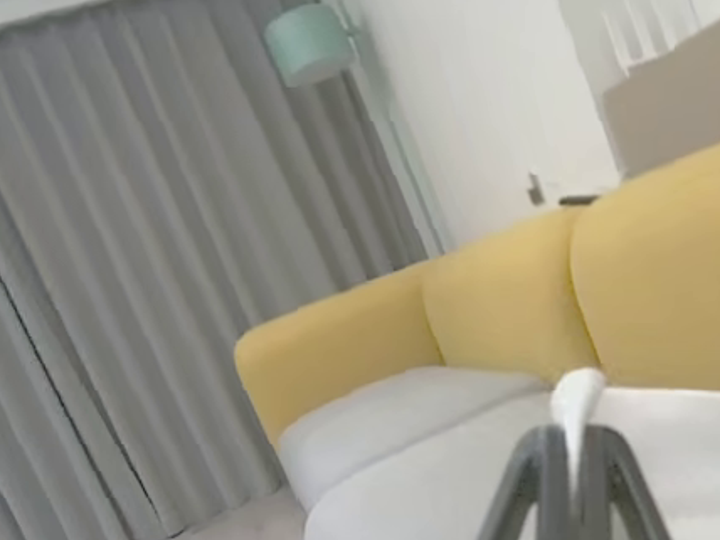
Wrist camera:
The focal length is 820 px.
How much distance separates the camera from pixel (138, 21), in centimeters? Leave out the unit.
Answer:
369.1
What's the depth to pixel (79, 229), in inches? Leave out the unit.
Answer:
140.4
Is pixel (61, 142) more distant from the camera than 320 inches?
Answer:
No
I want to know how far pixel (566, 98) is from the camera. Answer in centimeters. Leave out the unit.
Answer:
200.8
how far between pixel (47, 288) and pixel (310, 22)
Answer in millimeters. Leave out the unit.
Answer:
1427
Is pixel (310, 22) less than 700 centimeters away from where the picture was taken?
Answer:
Yes
